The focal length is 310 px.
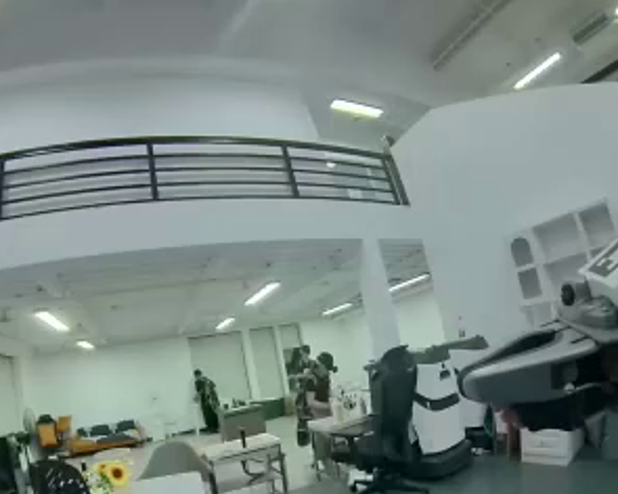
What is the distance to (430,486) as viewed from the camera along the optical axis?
196.9cm

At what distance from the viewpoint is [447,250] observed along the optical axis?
3720mm

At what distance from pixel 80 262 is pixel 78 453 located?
4.67 metres

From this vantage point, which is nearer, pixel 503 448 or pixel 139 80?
pixel 503 448

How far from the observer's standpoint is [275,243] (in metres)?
3.14

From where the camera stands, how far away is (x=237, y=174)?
344.0 cm

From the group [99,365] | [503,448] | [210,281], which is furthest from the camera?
[99,365]

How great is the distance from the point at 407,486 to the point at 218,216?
2.71m

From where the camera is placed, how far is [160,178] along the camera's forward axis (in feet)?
9.86

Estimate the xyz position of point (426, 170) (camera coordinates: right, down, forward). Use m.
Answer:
(1.410, -0.945, 4.032)

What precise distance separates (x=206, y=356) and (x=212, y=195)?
10.582ft

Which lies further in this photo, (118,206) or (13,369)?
(13,369)

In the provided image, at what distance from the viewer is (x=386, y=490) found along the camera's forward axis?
70.88 inches

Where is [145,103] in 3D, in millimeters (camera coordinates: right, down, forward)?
(-1716, -1731, 3331)

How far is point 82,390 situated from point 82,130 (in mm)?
4764

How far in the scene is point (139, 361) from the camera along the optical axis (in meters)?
5.24

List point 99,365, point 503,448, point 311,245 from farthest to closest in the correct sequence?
point 99,365
point 311,245
point 503,448

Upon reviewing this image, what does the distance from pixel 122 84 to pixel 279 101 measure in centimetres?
194.7

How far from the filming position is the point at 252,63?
3.99 m

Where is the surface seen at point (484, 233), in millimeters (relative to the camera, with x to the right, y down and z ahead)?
(1803, -207, 3323)

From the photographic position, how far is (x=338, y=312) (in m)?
6.05

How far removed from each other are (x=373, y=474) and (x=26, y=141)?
4456 millimetres
